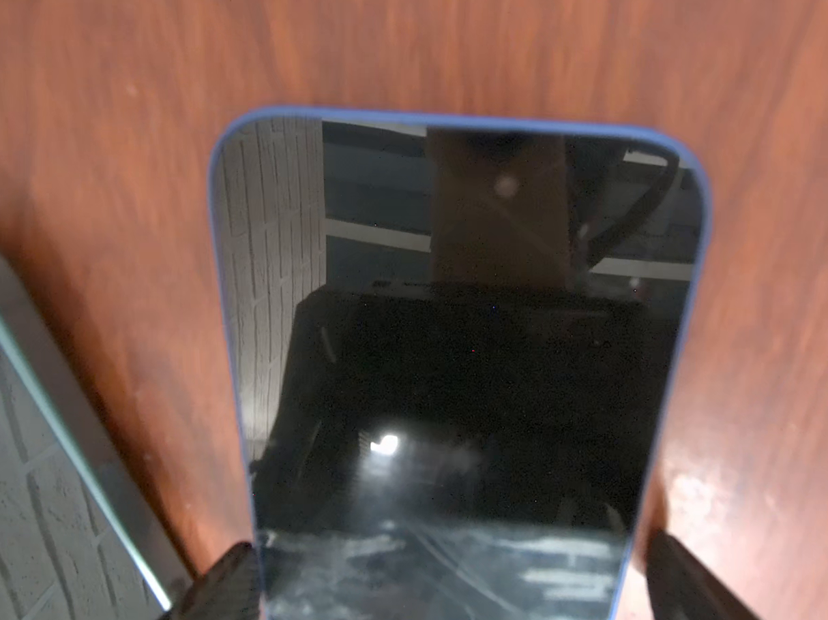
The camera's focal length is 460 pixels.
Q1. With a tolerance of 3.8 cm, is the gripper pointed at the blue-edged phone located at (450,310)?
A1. no

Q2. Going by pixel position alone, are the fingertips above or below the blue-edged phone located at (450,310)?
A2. below

